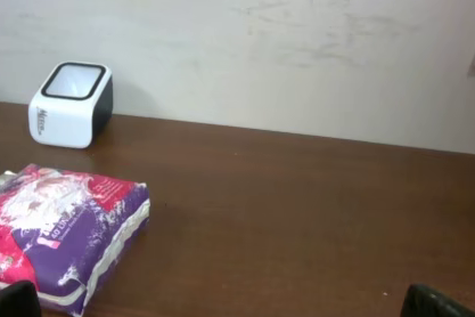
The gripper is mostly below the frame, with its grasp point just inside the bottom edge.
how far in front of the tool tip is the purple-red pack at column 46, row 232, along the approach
6.2 in
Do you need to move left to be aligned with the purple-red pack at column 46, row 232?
yes
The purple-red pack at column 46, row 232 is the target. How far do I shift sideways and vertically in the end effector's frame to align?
left by 5.1 in, down by 3.5 in
